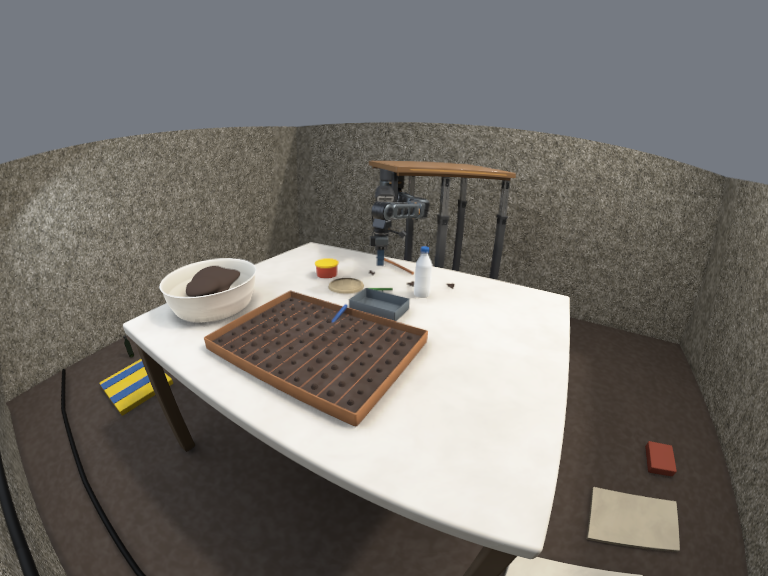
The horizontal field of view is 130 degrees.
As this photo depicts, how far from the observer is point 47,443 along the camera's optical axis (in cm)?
114.0

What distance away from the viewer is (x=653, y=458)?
4.119 ft

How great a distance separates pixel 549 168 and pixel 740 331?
2.001 meters

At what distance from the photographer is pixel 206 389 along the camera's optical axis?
831mm

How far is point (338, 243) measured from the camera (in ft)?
12.604

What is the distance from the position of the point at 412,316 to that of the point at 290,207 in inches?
119.21

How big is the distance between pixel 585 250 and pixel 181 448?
3.254 metres

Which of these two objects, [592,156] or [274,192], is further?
[274,192]

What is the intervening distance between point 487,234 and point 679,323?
6.833 feet

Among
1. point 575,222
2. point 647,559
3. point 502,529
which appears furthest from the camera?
point 575,222

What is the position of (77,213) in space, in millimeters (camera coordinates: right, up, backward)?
(-2231, 542, -1713)

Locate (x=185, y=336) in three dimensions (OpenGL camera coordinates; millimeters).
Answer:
(-711, -174, -1064)

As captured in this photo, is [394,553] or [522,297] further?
[522,297]

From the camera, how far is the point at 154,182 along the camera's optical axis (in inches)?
88.79

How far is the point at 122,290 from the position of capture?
2197 mm

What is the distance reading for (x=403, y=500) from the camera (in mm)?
573

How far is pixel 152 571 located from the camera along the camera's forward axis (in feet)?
2.539

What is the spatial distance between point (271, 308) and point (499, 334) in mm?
847

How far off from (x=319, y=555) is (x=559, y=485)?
1.126 metres

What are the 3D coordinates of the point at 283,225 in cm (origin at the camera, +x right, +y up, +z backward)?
(-117.5, 73.1, -380.2)

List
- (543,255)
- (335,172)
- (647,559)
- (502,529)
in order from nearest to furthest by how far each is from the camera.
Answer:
(502,529) < (647,559) < (543,255) < (335,172)

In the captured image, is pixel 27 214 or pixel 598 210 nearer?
pixel 27 214

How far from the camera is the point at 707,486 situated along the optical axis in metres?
1.013
